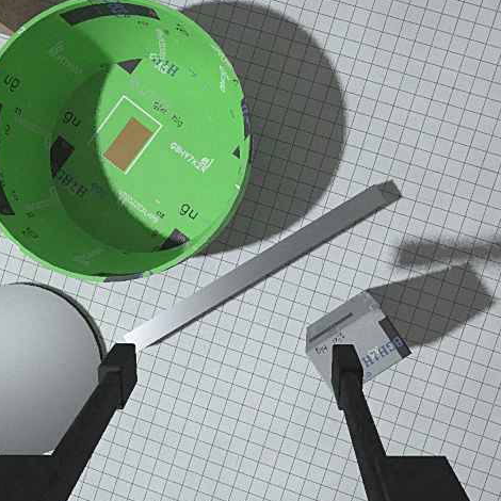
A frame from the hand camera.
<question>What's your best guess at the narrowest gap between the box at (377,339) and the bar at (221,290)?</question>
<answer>3.6 centimetres.</answer>
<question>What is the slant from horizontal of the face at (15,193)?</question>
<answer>83°.</answer>
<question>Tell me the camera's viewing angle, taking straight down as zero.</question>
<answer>7°.</answer>
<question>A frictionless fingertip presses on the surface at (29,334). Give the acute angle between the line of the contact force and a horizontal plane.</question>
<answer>90°.</answer>
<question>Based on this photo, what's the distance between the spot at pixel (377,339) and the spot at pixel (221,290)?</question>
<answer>9.4 centimetres.</answer>
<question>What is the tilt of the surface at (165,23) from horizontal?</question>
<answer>86°.</answer>
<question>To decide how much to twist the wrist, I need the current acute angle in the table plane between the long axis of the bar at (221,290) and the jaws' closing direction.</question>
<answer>32°.</answer>
